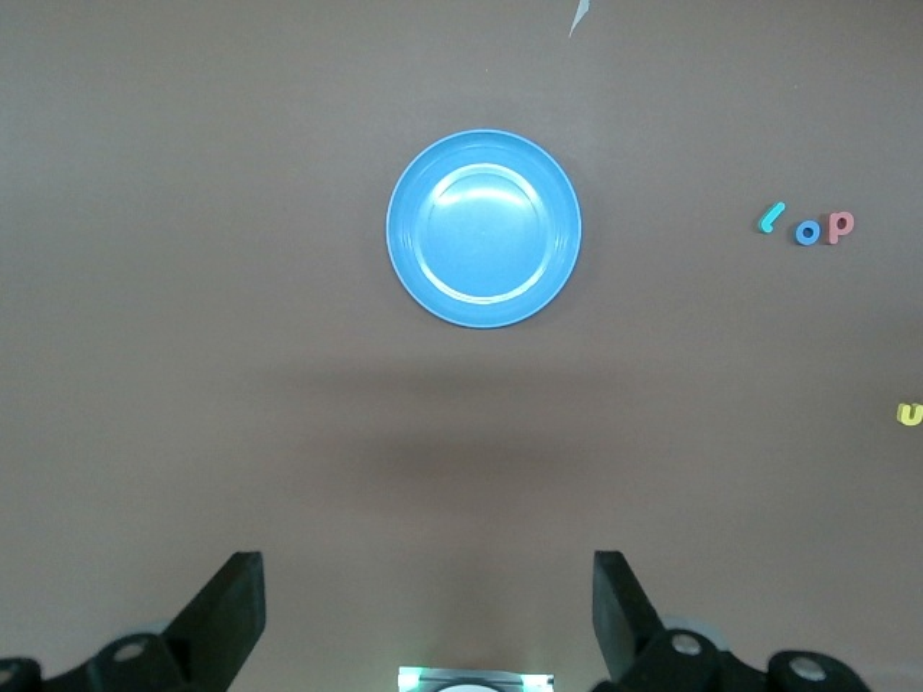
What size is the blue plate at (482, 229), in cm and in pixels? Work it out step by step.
True size ≈ 19.8 cm
Edges: (483, 130), (483, 327)
Size in the image = 327 - 130 = 197 px
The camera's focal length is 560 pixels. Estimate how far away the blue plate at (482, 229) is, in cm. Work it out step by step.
Distance from the camera = focal length * true size / size in the image = 560 * 19.8 / 197 = 56.3 cm
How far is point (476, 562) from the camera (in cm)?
66.4
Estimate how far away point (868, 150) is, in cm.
57.0
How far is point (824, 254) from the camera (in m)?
0.592
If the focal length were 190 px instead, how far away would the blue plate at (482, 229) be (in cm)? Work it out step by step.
Distance from the camera = focal length * true size / size in the image = 190 * 19.8 / 197 = 19.1 cm
